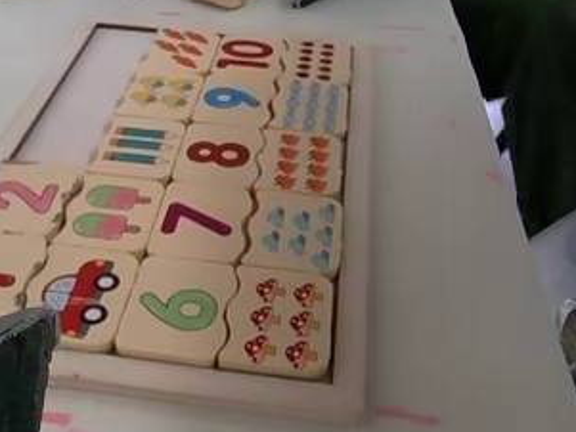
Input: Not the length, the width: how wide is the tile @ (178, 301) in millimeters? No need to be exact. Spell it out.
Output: twenty-six millimetres
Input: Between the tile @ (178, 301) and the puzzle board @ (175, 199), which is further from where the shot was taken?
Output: the puzzle board
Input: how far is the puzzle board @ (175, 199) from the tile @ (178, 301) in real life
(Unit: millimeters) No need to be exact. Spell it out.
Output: forty-five millimetres
